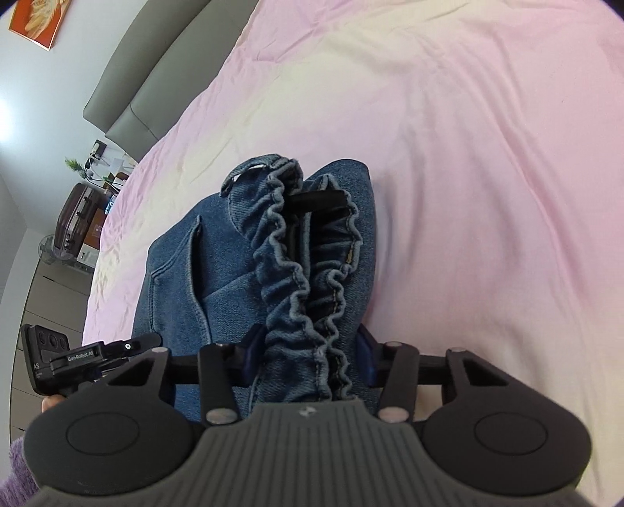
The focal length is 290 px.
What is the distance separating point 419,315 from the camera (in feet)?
0.56

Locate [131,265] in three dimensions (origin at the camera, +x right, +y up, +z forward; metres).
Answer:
(-0.459, -0.011, 0.656)

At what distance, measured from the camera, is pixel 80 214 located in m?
1.59

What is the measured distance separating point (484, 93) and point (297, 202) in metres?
0.19

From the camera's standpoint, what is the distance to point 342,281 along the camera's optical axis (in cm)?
14.3

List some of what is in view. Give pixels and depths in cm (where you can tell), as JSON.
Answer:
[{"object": "gathered elastic waistband", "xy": [282, 255]}, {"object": "suitcase", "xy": [74, 218], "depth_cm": 154.9}, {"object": "bed", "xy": [468, 156], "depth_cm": 17.8}]

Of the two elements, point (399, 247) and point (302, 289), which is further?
point (399, 247)

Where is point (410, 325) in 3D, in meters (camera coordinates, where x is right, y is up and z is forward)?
(0.066, -0.041, 0.173)

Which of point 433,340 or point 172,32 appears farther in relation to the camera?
point 172,32

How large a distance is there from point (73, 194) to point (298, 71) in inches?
82.63

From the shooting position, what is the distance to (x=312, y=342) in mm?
120

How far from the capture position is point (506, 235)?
0.15 m

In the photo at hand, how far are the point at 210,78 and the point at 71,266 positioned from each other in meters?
2.84

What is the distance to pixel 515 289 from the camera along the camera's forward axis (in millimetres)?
135

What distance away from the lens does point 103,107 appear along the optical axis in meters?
1.03

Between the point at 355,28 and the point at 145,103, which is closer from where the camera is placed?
the point at 355,28

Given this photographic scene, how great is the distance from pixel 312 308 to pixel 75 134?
2.06m

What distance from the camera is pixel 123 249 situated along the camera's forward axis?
76.5 cm
